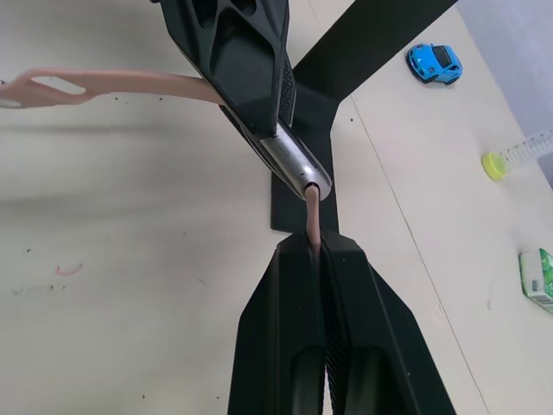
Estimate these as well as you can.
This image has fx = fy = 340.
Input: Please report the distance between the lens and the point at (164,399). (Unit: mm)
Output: I'd estimate 150 millimeters.
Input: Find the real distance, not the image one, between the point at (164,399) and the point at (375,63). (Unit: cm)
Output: Around 22.8 centimeters.
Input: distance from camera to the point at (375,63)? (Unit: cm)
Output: The point at (375,63) sits about 22.3 centimeters away.
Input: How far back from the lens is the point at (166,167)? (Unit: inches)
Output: The camera is 7.5 inches from the point at (166,167).
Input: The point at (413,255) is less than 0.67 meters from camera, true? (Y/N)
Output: Y
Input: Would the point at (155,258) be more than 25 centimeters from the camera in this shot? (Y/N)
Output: N
